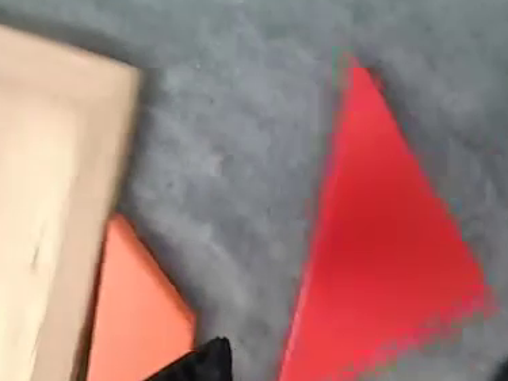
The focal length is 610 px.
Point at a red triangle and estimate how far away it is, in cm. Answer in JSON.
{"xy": [392, 275], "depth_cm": 16.4}
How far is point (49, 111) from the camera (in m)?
0.153
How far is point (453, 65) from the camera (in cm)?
15.5
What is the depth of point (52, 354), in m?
0.165
